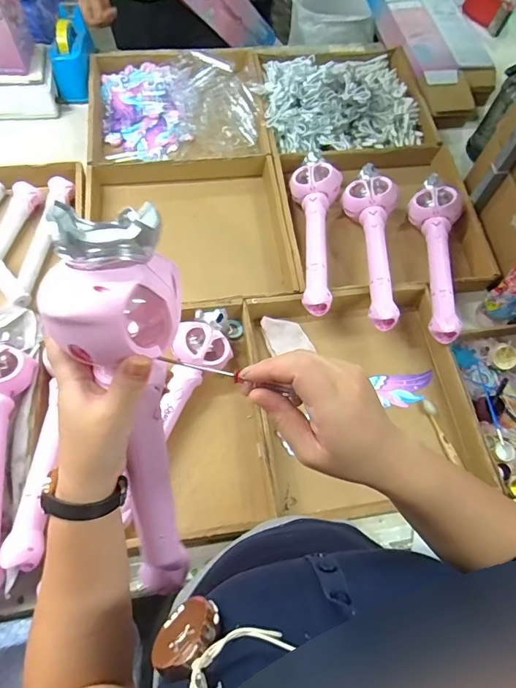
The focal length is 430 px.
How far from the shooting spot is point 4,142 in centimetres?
93.2

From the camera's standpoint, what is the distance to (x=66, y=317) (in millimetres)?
249

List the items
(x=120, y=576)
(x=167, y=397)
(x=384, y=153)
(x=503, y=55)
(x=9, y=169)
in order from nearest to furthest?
1. (x=120, y=576)
2. (x=167, y=397)
3. (x=9, y=169)
4. (x=384, y=153)
5. (x=503, y=55)

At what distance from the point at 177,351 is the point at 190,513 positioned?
24.9 cm

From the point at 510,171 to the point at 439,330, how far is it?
0.335m

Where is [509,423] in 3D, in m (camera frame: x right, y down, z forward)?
(0.442, 0.140, 0.748)

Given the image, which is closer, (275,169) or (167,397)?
(167,397)

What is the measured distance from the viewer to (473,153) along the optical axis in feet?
3.179

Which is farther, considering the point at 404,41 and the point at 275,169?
the point at 404,41

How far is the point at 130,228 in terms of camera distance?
0.840 feet

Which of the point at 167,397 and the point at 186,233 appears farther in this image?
the point at 186,233

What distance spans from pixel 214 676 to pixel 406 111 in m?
1.083

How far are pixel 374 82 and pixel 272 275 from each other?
585 millimetres

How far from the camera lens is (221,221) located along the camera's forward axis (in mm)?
887

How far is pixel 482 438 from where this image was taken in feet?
2.288

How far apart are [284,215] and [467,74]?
0.594 m

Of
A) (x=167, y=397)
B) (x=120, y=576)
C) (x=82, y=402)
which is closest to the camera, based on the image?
(x=82, y=402)

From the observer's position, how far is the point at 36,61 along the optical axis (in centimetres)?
93.7

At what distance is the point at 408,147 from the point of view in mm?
924

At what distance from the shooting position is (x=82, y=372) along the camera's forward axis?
0.303 metres

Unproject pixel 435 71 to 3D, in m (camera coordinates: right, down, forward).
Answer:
(0.413, -0.631, 0.989)

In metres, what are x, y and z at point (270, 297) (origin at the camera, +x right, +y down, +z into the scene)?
(0.022, -0.083, 0.764)

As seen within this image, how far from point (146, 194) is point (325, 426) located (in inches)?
29.40
